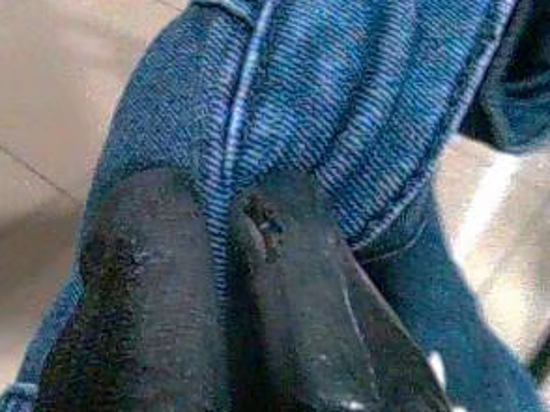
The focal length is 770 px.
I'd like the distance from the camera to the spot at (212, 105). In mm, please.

Depth: 100 mm.

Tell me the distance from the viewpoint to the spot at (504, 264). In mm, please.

Roughly 1125 mm from the viewpoint.

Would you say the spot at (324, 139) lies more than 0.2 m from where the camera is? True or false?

false

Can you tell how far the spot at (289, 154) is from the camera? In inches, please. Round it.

The depth is 4 in.

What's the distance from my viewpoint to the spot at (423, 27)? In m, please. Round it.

Around 0.12 m.

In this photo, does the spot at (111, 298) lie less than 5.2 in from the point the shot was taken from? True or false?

true

